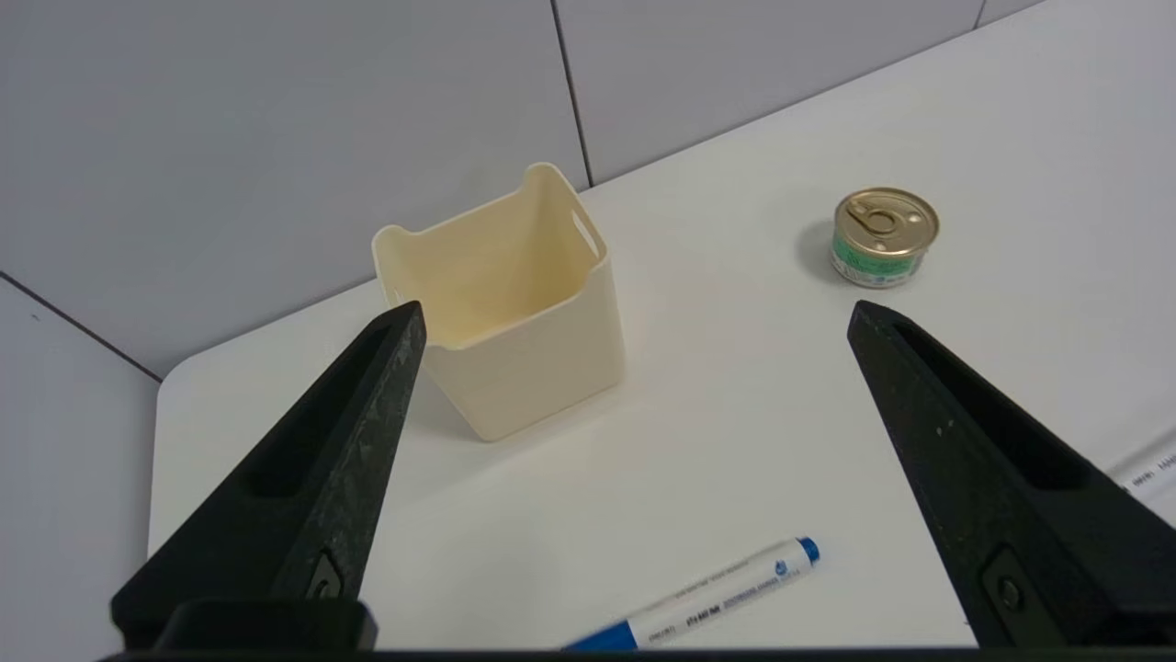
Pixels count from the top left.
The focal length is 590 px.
* **the tin can measured width:** 6.0 centimetres
* **nearest pick (the tin can, the white marker at (765, 571)):** The white marker
* **the white marker at (765, 571) to the tin can at (884, 219) dist:** 25.1 centimetres
